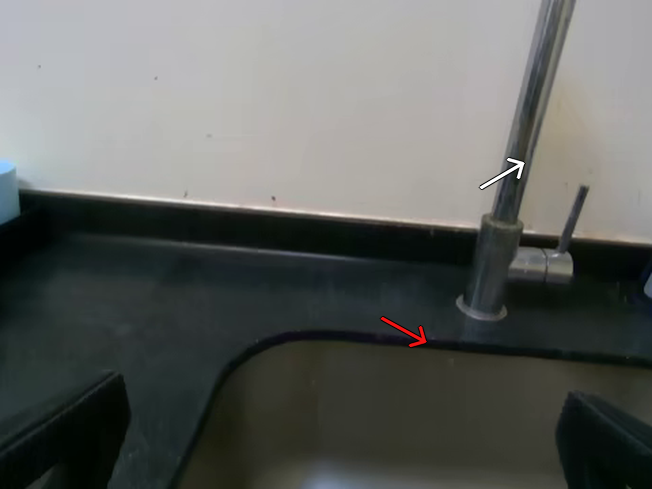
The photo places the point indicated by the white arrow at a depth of thirty-seven centimetres.
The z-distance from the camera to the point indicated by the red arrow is thirty-seven centimetres.
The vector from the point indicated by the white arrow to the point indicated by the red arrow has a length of seventeen centimetres.
